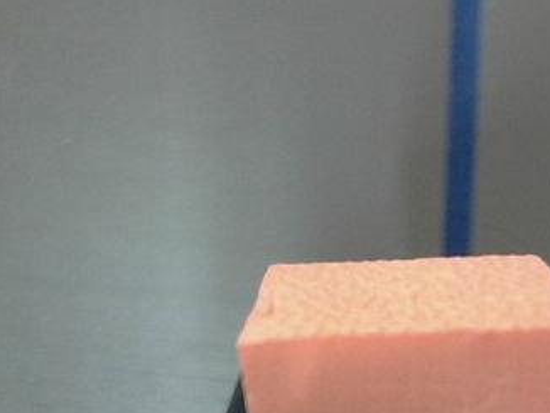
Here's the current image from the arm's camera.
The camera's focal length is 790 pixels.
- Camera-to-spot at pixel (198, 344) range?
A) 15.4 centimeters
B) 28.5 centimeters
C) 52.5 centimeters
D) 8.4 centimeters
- B
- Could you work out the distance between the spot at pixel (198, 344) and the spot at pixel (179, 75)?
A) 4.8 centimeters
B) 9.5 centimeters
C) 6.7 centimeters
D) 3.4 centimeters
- B
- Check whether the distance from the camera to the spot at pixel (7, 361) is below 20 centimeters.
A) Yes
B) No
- B
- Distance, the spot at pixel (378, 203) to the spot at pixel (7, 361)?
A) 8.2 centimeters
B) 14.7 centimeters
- B
